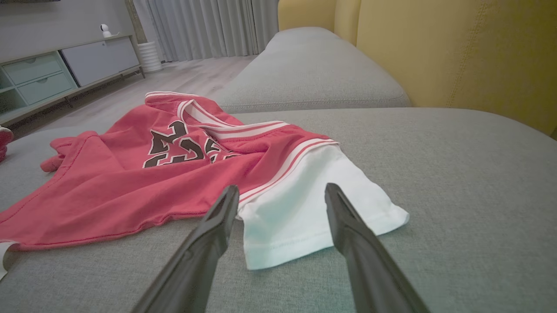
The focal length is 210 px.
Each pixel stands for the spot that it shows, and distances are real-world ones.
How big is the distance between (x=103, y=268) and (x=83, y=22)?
325.3 cm

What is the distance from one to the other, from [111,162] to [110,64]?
108.10 inches

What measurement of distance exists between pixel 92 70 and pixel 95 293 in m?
2.716

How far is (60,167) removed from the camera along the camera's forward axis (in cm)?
26.7

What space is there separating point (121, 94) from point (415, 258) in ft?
9.185

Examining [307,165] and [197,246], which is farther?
[307,165]

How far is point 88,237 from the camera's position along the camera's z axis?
0.181 meters

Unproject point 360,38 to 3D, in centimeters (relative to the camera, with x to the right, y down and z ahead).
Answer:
(47.6, -79.6, 123.8)

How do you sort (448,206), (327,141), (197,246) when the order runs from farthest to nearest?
(327,141), (448,206), (197,246)

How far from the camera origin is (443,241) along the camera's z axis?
16.0 centimetres

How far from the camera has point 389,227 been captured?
16.9cm

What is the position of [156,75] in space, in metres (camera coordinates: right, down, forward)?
(-1.570, -1.267, 2.707)

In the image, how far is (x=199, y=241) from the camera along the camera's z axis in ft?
0.246

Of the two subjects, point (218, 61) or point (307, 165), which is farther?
point (218, 61)

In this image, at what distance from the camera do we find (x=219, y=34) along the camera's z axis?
3.260 metres

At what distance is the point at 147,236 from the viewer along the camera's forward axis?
0.602 feet

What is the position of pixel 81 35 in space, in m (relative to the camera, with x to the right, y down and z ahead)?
(-2.091, -1.473, 2.146)

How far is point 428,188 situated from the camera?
0.202 meters

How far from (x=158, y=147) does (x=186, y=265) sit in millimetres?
279

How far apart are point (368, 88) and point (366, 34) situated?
0.773 metres

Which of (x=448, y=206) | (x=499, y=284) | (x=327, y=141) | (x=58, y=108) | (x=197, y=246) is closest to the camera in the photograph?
(x=197, y=246)

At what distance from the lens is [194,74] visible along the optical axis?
2.557 meters

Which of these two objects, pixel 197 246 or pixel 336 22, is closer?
pixel 197 246
